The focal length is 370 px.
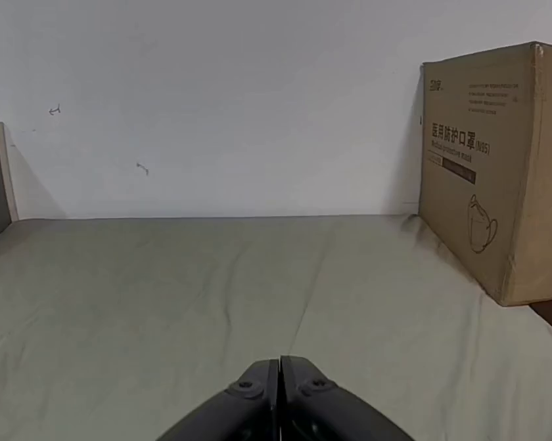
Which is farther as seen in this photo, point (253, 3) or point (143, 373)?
point (253, 3)

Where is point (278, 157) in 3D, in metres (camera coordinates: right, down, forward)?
(0.009, -0.200, 1.179)

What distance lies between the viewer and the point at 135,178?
1.219 metres

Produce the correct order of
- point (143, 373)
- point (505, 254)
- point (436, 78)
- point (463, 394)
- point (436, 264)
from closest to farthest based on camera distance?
point (463, 394)
point (143, 373)
point (505, 254)
point (436, 264)
point (436, 78)

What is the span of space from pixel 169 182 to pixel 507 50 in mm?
1045

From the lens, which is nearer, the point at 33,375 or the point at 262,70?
the point at 33,375

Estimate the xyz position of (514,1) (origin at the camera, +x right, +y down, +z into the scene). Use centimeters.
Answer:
(81.0, -73.6, 95.0)

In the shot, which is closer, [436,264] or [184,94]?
[436,264]

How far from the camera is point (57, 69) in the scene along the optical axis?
1098mm

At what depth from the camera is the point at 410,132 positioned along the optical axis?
113.7 centimetres

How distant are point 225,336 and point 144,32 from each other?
3.217ft

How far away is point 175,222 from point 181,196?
4.16 inches

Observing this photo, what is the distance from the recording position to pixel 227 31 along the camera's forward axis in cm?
105.4

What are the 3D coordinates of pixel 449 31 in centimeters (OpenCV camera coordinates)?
(55.7, -60.5, 101.4)

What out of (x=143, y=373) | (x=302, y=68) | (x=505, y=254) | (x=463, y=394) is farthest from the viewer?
(x=302, y=68)

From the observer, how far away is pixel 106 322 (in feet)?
2.081

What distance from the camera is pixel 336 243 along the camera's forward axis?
3.210 feet

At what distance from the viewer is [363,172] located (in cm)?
118.6

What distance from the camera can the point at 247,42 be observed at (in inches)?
41.90

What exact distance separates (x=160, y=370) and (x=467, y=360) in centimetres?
46.8

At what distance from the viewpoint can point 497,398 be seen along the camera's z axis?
42.0 centimetres

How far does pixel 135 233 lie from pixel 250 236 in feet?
1.152

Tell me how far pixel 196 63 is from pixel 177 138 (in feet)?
0.826
